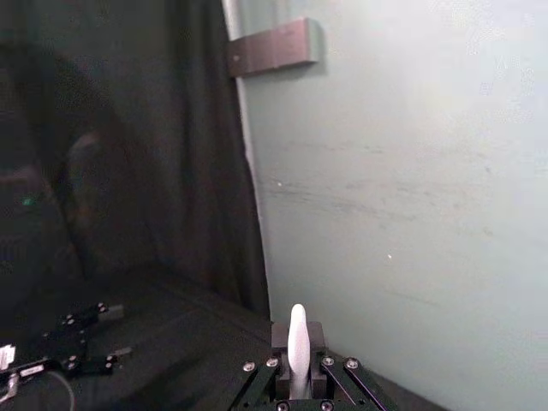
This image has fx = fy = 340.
The camera sees the spot at pixel <151, 324> at a depth of 665 mm.
As the crow flies, the spot at pixel <207, 305> to the spot at pixel <151, 324> is 116 mm.
The distance from the camera to the spot at pixel <20, 102> comes out to 711 mm.
Of the two, the spot at pixel <239, 217> and the spot at pixel <531, 326>, the one nearest the camera is the spot at pixel <531, 326>.
Relative to the camera, the spot at pixel <257, 109> is deeper than the spot at pixel <207, 305> by 215 mm.
The camera is separated from the spot at pixel <341, 106> by 749 mm.
The segment joining the spot at pixel <341, 106> and the spot at pixel <239, 217> has a length of 438 mm.
